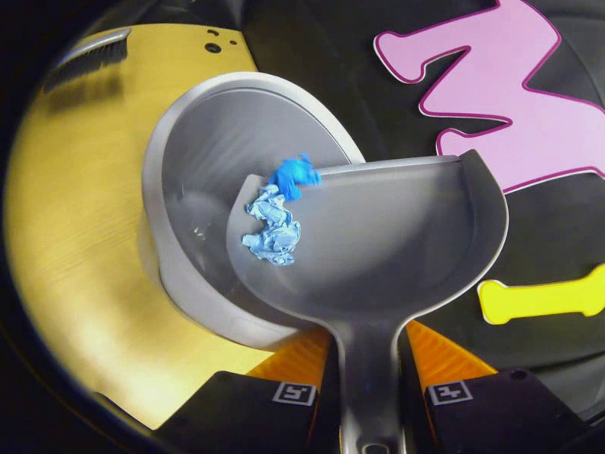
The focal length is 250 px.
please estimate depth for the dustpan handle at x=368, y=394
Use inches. 3.2 in
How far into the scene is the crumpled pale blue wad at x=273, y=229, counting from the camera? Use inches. 7.4 in
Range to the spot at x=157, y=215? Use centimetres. 9.4 cm
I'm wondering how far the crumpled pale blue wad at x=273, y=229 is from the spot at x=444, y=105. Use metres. 0.301 m
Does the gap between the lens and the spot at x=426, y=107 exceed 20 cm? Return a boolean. true
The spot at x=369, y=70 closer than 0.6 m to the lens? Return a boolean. true
